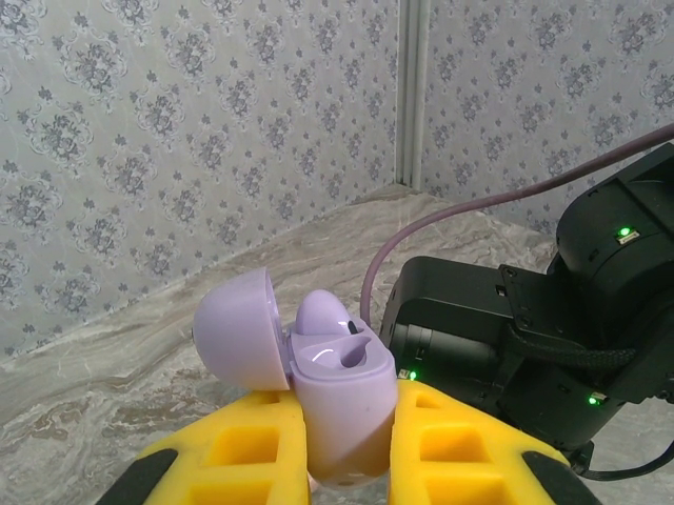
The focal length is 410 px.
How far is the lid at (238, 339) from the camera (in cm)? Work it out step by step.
Real size ≈ 2.1 cm
Endpoints: (227, 282), (248, 388)
Size in the image = √((248 - 227)² + (388 - 282)²) = 108 px
Distance from the camera = focal length · real size / size in the image = 410 · 2.1 / 108 = 8.0 cm
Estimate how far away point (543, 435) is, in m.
0.210
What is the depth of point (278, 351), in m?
0.072
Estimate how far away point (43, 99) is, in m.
0.441
